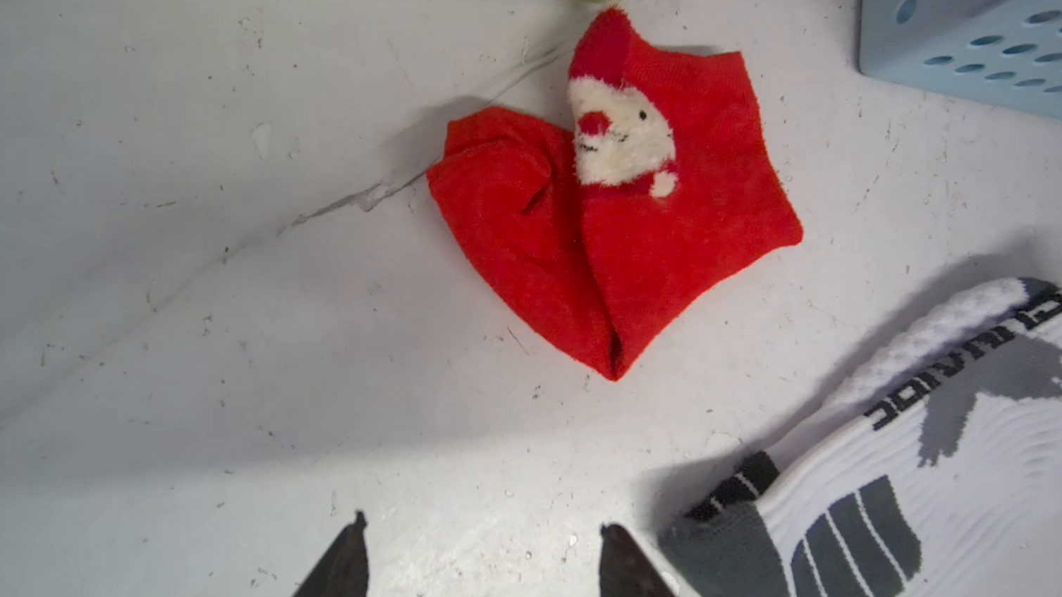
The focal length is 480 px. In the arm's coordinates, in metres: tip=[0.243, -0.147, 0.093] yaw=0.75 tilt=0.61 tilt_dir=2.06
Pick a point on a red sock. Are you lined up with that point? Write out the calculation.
Red sock: pixel (616, 211)
Spot straight below the gripper: (454, 462)
Offset right in the image ≈ 0.052 m
Offset up in the image ≈ 0.080 m
Image right, in the arm's axes = (cos(yaw), sin(yaw)) = (cos(0.75), sin(0.75)) = (0.732, 0.682)
Image up, in the arm's axes = (-sin(yaw), cos(yaw)) = (-0.682, 0.732)
Move = offset right · image right + offset up · image up = 0.052 · (0.732, 0.682) + 0.080 · (-0.682, 0.732) = (-0.016, 0.094) m
New position = tip + move = (0.243, -0.147) + (-0.016, 0.094) = (0.227, -0.053) m
Length of the move = √((-0.016)² + 0.094²) = 0.095 m
Lined up (within 0.02 m)? 0.095 ≥ 0.02, so no
